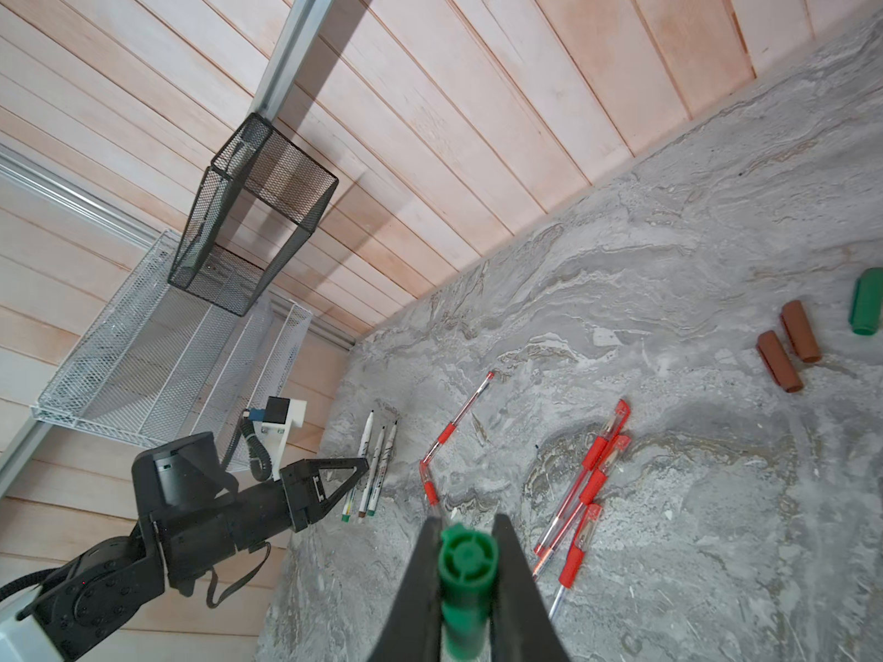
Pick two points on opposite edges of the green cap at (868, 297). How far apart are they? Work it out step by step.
True size ~ 4.3 cm
Edges: (861, 335), (874, 267)
Size in the image = sqrt((874 - 861)**2 + (335 - 267)**2) = 69 px
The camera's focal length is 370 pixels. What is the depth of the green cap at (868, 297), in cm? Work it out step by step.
Depth = focal length * true size / size in the image = 370 * 4.3 / 69 = 23.1 cm
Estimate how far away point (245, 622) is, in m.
0.70
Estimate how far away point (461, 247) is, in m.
0.68
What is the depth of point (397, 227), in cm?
67.3
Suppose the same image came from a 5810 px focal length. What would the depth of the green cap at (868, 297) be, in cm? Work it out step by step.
Depth = focal length * true size / size in the image = 5810 * 4.3 / 69 = 362.1 cm
